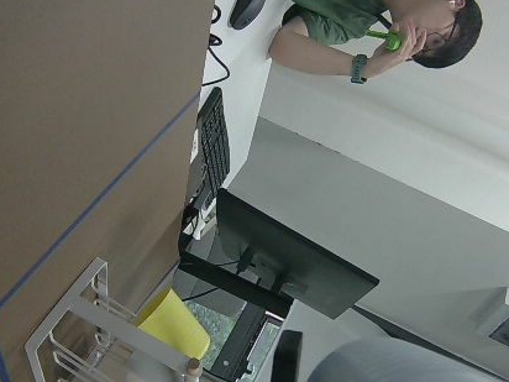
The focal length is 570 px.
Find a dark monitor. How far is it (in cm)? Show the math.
Position in the image: (303, 271)
Edge pixels: (218, 222), (355, 302)
Apparent size = sqrt((355 - 218)**2 + (302 - 222)**2) = 159 px
Physical size ~ 31.2 cm
Distance = focal length * physical size / apparent size = 570 * 31.2 / 159 = 111.8 cm
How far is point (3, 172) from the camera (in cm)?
43.0
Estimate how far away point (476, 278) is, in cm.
253.8
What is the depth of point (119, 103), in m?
0.56
